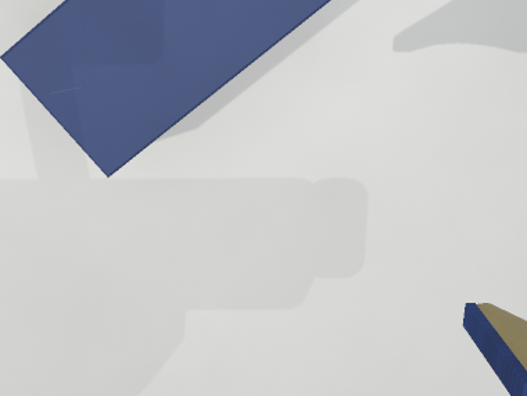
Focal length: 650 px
TCP-closest the point at x=319, y=368 or the point at x=160, y=82: the point at x=160, y=82
the block side-to-side offset from the gripper axis: left: 9 mm
the block vertical displacement from TCP boresight, wrist camera: up: 49 mm
